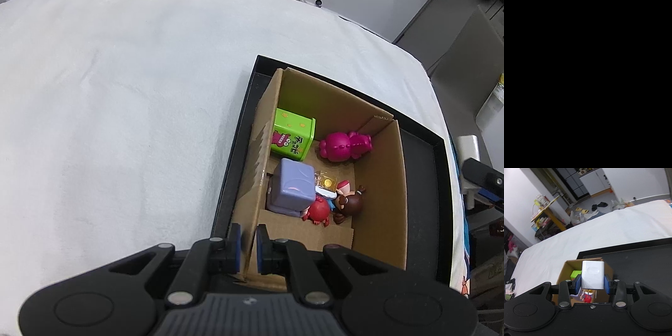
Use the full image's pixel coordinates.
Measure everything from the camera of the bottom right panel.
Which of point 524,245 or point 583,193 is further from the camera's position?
point 583,193

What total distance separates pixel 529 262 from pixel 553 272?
0.546 meters

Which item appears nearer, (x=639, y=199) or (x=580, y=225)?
(x=580, y=225)

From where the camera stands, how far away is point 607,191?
7.246 ft

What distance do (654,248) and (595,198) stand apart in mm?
2391

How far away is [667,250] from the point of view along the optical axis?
0.254m

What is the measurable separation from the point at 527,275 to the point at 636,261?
880mm

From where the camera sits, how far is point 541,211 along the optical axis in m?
1.001

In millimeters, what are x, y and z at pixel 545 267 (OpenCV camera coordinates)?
(-306, 109, 637)

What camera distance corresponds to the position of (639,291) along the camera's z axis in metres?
0.069

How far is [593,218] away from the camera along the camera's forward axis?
5.357 ft

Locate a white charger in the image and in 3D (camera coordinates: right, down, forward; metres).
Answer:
[593,275], at (0.007, 0.032, 0.129)

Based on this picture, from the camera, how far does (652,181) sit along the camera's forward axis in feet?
2.909

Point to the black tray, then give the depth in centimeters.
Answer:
(648,266), 27.1 centimeters

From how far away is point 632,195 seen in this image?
1196mm

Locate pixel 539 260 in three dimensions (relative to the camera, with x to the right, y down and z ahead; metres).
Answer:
(-0.425, 0.072, 0.768)

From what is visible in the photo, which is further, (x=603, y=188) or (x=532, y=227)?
(x=603, y=188)

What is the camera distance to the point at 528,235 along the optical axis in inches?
63.13

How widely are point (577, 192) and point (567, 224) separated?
1.743 m
